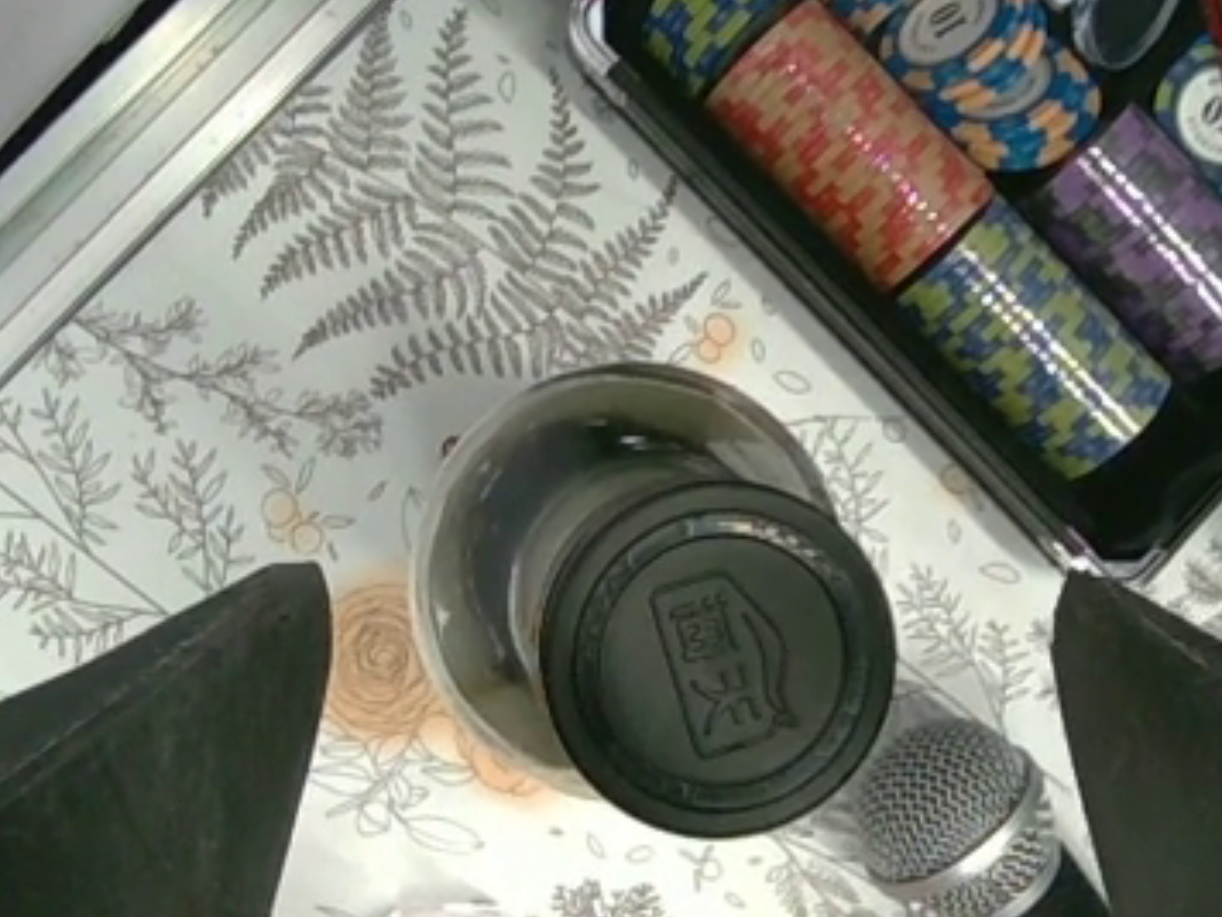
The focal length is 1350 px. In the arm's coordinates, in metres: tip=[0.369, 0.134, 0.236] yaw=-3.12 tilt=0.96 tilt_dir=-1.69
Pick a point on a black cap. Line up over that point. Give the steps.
Black cap: at (719, 650)
Where the gripper would land: (691, 604)
Offset right in the picture ≈ -0.003 m
Offset up in the picture ≈ -0.002 m
Picture right, in the arm's axes = (cos(yaw), sin(yaw)) = (cos(-3.12), sin(-3.12)) = (-1.000, -0.022)
Picture up, in the arm's axes = (-sin(yaw), cos(yaw)) = (0.022, -1.000)
Move = offset right × picture right + offset up × picture up = -0.003 × (-1.000, -0.022) + (-0.002) × (0.022, -1.000) = (0.003, 0.002) m
Goal = tip + move = (0.369, 0.134) + (0.003, 0.002) = (0.372, 0.136) m
Length of the move = √(0.003² + 0.002²) = 0.004 m
Lined up to begin with (within 0.02 m)? 0.004 < 0.02, so yes
